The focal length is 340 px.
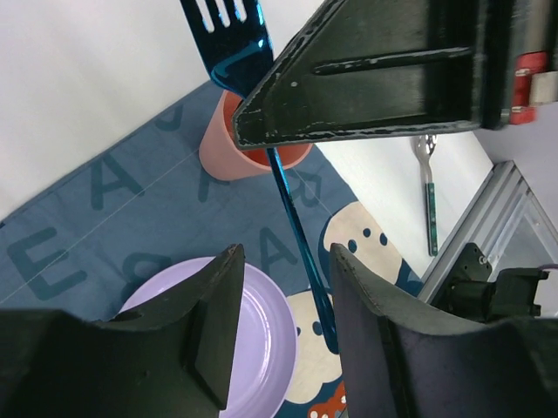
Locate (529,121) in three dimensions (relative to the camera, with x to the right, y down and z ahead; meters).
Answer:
(0.073, -0.026, 0.100)

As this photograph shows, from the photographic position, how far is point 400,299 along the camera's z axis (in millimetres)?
86

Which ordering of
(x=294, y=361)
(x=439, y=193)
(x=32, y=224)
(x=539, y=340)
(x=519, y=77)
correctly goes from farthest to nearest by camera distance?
(x=439, y=193), (x=294, y=361), (x=32, y=224), (x=519, y=77), (x=539, y=340)

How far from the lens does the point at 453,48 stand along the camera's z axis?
104 millimetres

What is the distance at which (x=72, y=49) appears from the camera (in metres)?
0.334

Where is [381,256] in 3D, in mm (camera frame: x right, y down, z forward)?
(139, 67, 482)

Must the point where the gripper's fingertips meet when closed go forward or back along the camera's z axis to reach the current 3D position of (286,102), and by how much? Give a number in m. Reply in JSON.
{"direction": "back", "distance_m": 0.034}

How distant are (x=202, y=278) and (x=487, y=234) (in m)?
0.630

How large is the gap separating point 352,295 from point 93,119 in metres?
0.338

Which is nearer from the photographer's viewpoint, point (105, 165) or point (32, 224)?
point (32, 224)

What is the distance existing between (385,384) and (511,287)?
0.460 metres

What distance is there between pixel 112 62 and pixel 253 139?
0.312m

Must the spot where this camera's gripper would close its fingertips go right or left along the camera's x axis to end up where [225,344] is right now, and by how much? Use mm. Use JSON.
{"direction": "left", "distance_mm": 19}

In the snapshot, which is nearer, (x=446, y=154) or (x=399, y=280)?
(x=399, y=280)

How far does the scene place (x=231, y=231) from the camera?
1.269 feet

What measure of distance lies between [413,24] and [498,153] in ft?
2.221

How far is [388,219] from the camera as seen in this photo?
19.60 inches

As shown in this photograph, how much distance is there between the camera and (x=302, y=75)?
11.3 cm

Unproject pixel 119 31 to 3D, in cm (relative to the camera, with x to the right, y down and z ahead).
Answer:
(-17.3, -18.8, 35.6)

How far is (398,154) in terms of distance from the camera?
0.523 metres

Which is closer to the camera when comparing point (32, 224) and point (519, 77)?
point (519, 77)

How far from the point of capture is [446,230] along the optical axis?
55.6 centimetres

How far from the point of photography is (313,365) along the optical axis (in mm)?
417

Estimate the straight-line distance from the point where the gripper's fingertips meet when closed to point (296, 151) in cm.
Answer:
17.1

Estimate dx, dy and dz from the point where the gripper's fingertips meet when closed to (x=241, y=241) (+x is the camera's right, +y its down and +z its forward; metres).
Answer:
(-0.048, 0.018, 0.242)

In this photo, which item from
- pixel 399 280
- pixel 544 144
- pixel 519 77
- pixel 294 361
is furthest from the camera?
pixel 544 144

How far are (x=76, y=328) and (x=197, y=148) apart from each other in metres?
0.357
